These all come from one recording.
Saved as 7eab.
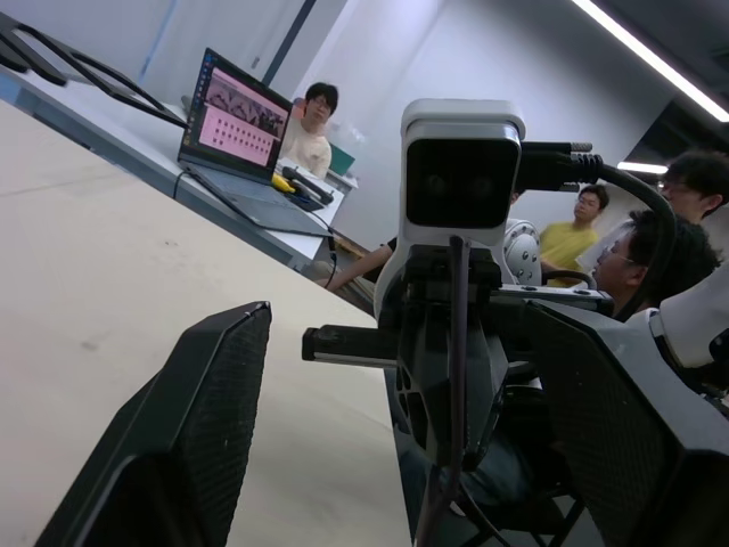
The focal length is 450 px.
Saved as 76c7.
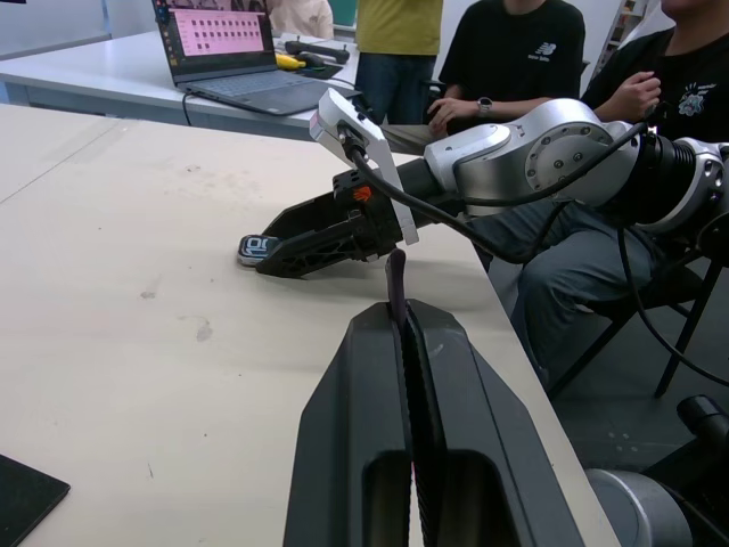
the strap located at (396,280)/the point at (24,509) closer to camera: strap located at (396,280)
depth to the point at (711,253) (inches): 12
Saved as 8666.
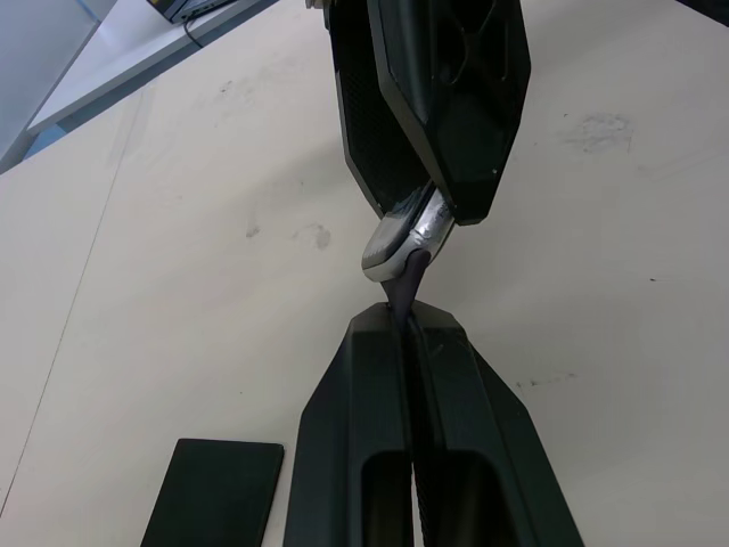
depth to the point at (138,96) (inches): 21
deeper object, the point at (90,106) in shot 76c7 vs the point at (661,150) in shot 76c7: point at (90,106) in shot 76c7
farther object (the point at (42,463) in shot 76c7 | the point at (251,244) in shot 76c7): point at (251,244) in shot 76c7
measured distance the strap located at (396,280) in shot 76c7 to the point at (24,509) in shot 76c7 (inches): 7
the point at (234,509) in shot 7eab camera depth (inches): 3
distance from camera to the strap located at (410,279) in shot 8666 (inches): 3
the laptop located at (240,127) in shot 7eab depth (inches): 40
